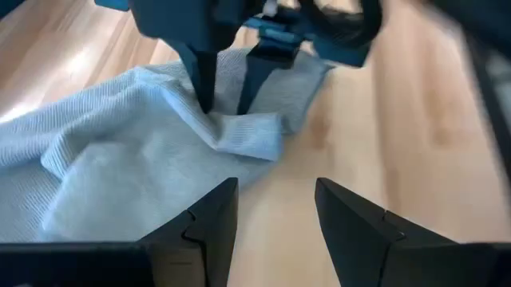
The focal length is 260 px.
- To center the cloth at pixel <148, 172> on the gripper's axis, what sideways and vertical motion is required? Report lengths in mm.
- Move 96 millimeters left and 33 millimeters down.
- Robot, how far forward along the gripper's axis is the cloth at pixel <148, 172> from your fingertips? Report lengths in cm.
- Still 8.6 centimeters.
